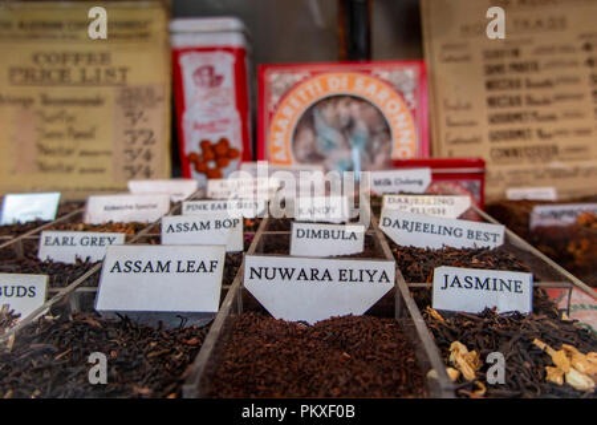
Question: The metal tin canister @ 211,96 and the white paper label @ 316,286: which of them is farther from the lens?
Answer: Farther: the metal tin canister

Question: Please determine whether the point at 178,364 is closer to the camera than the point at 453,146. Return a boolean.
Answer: true

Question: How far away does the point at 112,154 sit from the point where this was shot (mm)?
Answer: About 597 mm.

